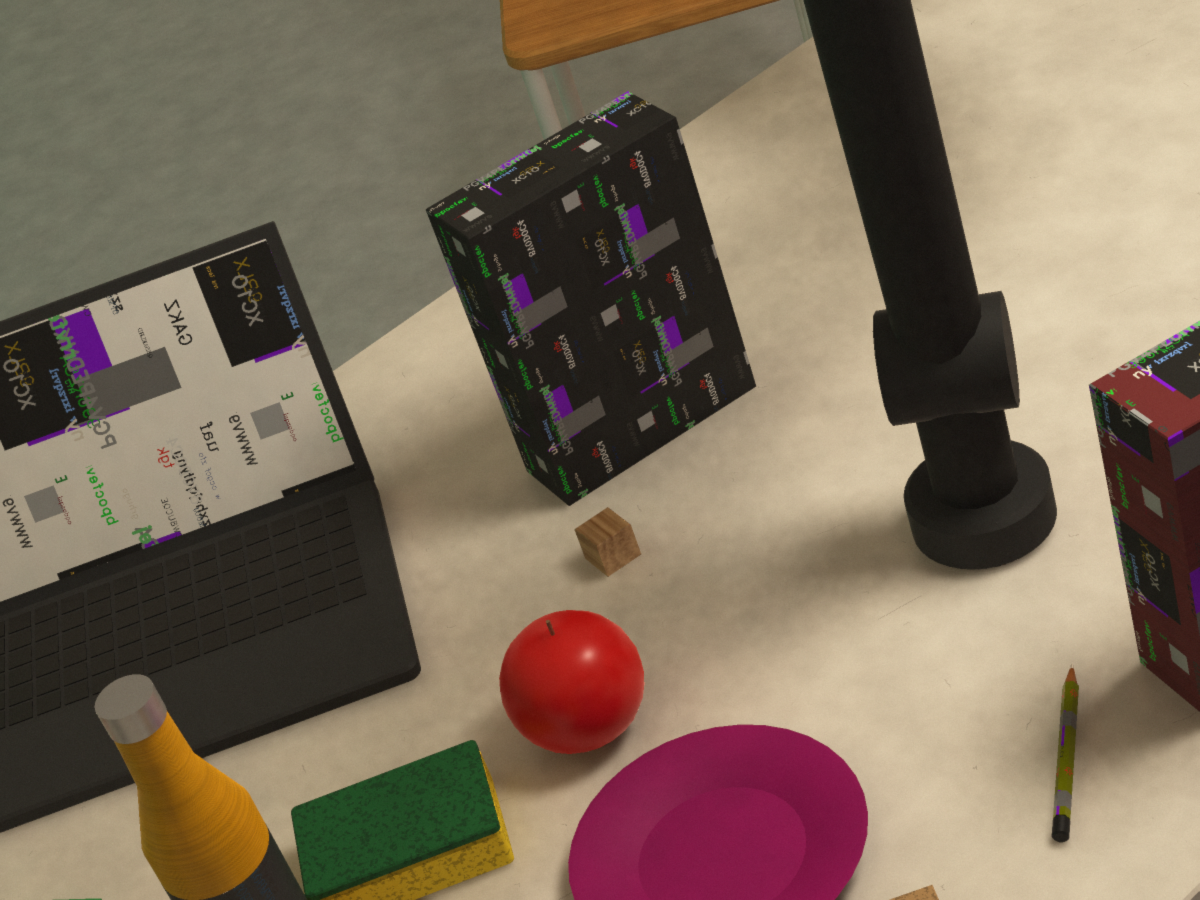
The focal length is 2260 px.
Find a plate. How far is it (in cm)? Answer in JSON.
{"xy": [723, 821], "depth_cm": 123.1}
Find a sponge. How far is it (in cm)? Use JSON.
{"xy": [403, 830], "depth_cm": 125.3}
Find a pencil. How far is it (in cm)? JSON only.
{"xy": [1065, 758], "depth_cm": 119.3}
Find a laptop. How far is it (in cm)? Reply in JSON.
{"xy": [182, 521], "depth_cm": 154.7}
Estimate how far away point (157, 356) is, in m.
1.525
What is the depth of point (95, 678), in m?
1.466
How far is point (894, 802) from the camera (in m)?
1.213
